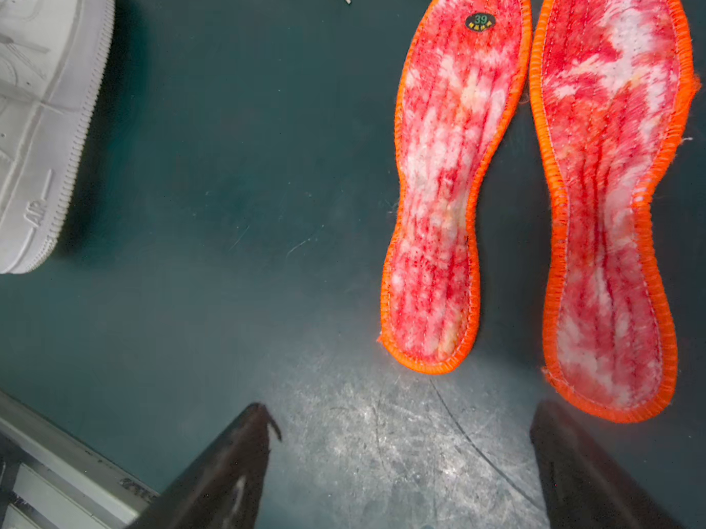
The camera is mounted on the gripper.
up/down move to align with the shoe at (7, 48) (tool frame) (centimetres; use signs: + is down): -8.7
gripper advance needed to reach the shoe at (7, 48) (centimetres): 22.3
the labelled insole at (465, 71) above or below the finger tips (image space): above
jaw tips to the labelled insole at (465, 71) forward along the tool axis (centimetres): 16.7
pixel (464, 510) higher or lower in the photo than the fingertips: lower
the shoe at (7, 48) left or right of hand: left
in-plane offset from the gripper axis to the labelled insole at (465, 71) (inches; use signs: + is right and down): (+1.5, -2.9)
